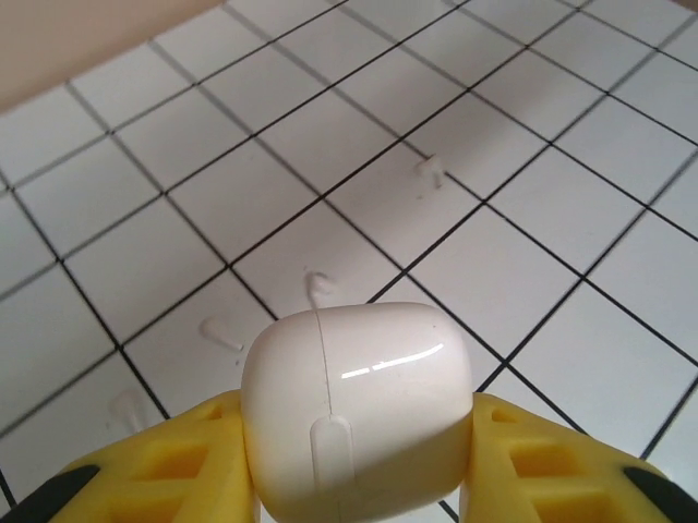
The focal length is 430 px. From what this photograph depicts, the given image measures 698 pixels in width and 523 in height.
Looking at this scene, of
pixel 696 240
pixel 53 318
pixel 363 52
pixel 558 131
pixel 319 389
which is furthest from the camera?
pixel 363 52

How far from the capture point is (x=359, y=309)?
8.5 centimetres

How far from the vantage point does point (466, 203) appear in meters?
0.374

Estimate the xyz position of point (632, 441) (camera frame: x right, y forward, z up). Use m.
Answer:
(0.189, 0.283, -0.118)

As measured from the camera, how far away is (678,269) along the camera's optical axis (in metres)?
0.342

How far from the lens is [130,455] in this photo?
0.065 metres

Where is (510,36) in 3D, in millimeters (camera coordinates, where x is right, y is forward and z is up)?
(184, 480, 255)

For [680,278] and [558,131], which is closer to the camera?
[680,278]

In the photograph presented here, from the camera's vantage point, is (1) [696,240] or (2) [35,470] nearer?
(2) [35,470]

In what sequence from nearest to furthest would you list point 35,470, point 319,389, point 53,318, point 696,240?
1. point 319,389
2. point 35,470
3. point 53,318
4. point 696,240

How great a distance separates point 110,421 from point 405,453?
28.7cm

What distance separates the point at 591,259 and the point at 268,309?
0.857 ft

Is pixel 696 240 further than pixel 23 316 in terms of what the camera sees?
Yes

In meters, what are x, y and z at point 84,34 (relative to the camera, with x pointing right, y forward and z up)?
(-0.273, 0.444, 0.239)

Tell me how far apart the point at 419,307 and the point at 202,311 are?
0.275 metres

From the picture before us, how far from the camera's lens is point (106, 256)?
13.90 inches

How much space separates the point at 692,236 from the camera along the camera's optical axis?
35.7 centimetres

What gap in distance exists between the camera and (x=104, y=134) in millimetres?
417

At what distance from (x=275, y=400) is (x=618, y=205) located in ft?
1.298

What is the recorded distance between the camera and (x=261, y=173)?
15.42 inches

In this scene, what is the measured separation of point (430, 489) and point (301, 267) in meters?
0.275

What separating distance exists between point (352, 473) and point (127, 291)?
1.039ft

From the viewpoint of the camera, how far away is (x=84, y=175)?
39.3 cm
